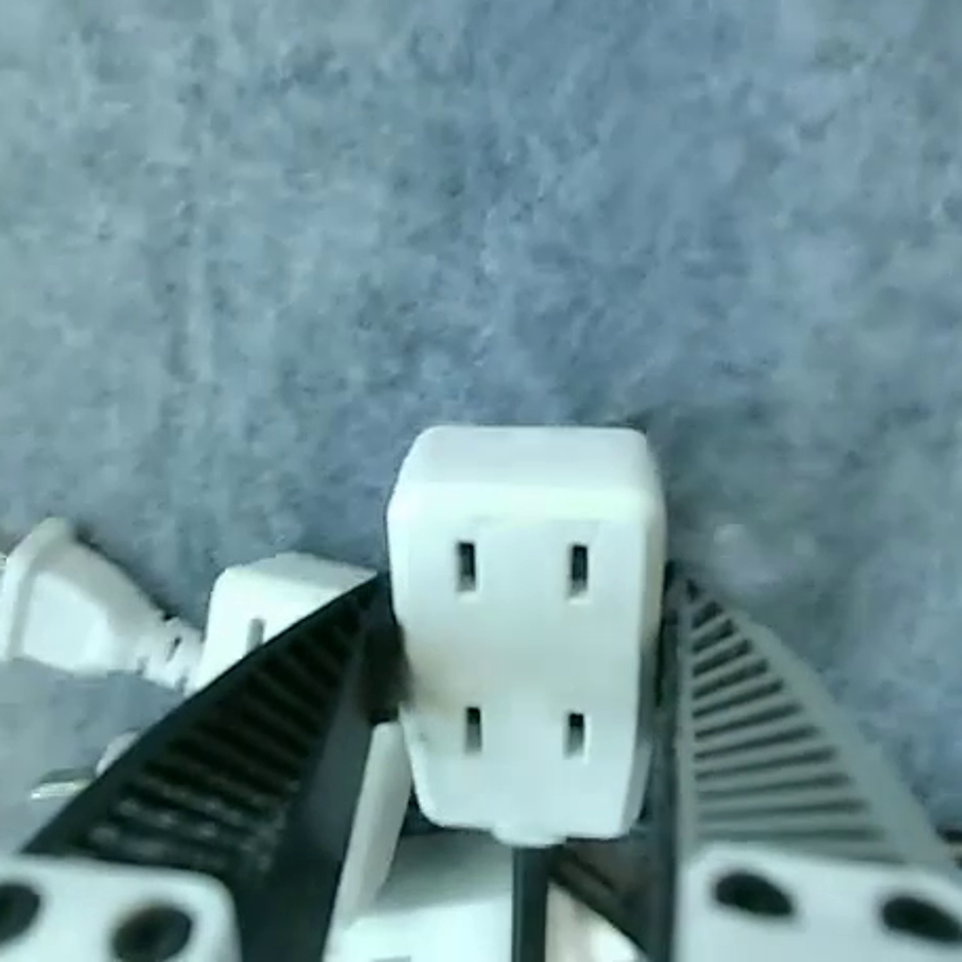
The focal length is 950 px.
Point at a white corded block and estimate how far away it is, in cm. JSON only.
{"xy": [525, 531], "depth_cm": 10.6}
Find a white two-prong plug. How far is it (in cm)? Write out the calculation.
Location: (53, 605)
Edges: (53, 666), (73, 535)
Size in pixels = sqrt((73 - 53)^2 + (666 - 535)^2) = 133 px
True size: about 2.2 cm
Depth = focal length * true size / size in pixels = 950 * 2.2 / 133 = 15.7 cm
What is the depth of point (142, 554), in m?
0.157
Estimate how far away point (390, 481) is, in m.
0.143
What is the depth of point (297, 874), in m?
0.090
